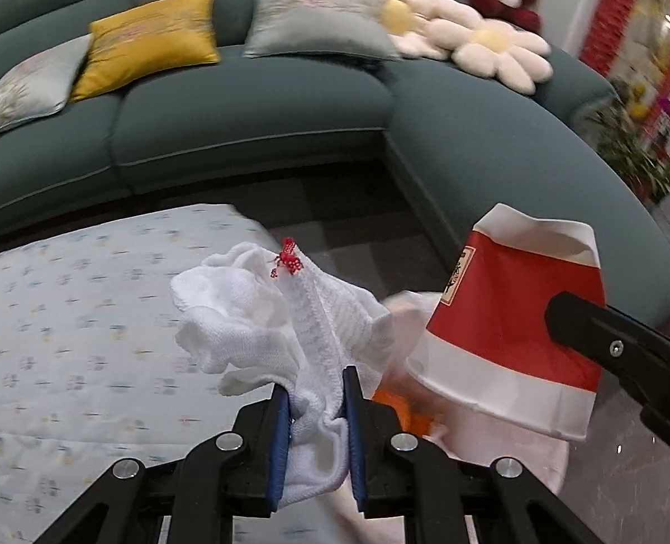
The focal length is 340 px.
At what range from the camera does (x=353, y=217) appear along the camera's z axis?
3.487 feet

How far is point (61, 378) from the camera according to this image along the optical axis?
244 mm

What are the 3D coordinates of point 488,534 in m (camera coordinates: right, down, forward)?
(0.035, 0.056, 0.053)

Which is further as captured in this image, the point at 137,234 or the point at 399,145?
the point at 399,145

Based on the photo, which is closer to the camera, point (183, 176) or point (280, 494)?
point (280, 494)

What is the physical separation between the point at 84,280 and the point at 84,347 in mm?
87

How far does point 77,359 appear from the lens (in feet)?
0.851

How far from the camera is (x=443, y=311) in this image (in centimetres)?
14.3

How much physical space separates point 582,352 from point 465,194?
0.570 metres

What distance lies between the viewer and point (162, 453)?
0.228 metres

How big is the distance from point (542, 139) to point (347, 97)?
0.532 metres

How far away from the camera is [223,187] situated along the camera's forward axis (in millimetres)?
1063

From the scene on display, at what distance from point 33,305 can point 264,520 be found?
341 mm

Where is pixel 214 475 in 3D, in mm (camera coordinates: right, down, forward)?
(-25, 43, 60)

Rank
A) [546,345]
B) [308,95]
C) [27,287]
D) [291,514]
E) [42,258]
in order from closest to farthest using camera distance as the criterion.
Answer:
[546,345] → [291,514] → [27,287] → [42,258] → [308,95]

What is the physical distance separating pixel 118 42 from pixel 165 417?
1003mm

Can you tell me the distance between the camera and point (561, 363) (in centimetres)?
11.3

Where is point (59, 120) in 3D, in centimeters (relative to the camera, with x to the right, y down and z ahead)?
(-68.5, -39.5, 59.7)

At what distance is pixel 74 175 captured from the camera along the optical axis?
61.2 cm

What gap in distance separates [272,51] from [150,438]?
0.950m

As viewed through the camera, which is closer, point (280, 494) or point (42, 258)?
point (280, 494)

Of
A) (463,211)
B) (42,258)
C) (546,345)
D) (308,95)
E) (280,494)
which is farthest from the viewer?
(308,95)

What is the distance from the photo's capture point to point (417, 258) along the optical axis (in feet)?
3.274
